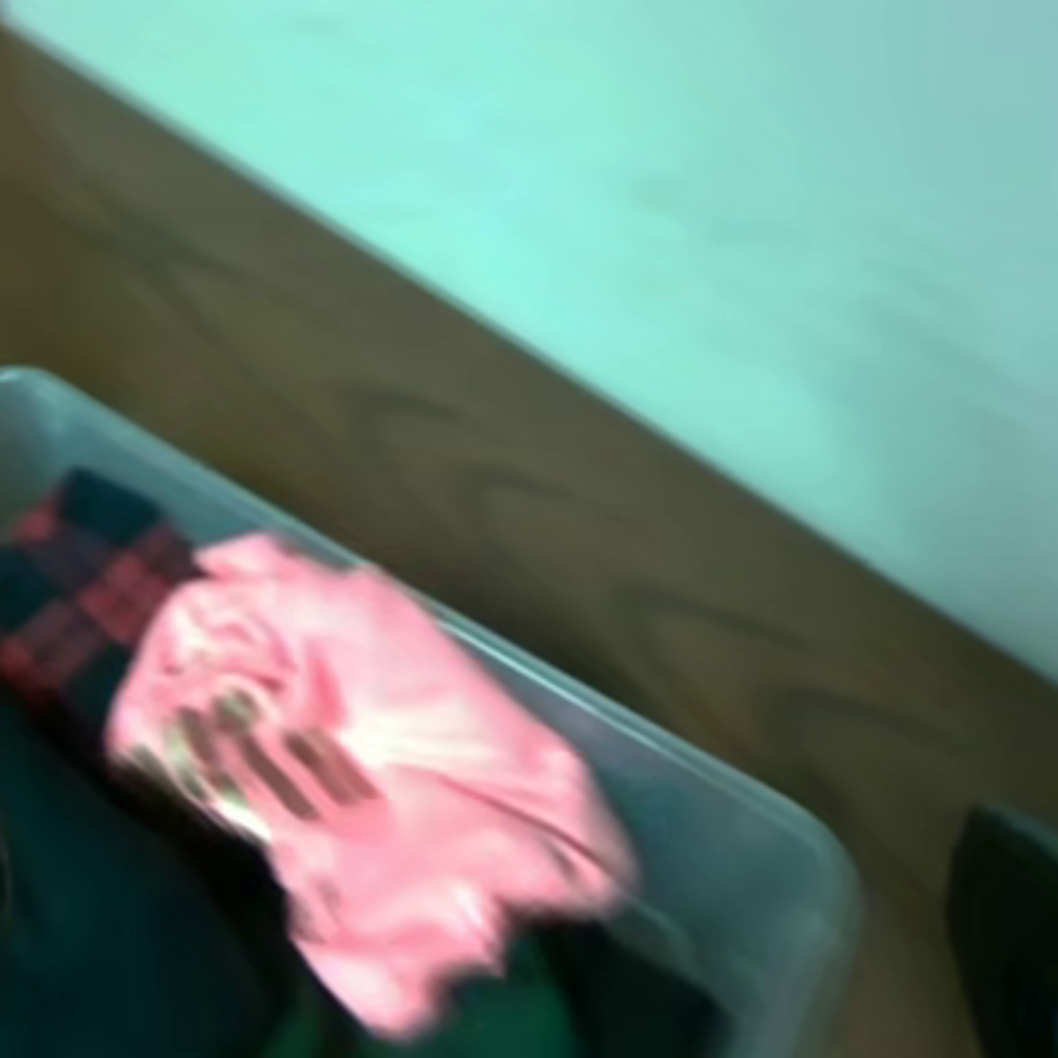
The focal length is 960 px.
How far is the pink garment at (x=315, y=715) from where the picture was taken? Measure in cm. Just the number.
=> 34.2
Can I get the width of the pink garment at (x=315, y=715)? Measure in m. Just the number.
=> 0.096
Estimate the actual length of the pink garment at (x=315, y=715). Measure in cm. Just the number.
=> 16.8
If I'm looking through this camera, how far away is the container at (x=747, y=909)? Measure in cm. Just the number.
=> 33.6
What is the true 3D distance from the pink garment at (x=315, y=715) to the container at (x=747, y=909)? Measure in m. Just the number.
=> 0.168
